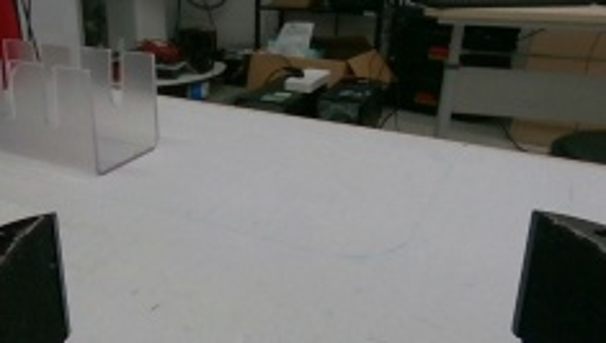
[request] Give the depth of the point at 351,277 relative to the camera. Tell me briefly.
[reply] Close to 25 centimeters.
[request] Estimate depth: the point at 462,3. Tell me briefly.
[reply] Roughly 144 centimeters.
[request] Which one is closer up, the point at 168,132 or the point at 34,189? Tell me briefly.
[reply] The point at 34,189.
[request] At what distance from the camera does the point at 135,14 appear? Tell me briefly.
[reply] I'd estimate 306 centimeters.
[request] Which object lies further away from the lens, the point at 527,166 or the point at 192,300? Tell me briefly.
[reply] The point at 527,166 is further.
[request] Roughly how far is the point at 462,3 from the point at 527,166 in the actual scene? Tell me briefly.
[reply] ~114 centimeters
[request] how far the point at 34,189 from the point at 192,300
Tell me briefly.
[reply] roughly 15 centimeters
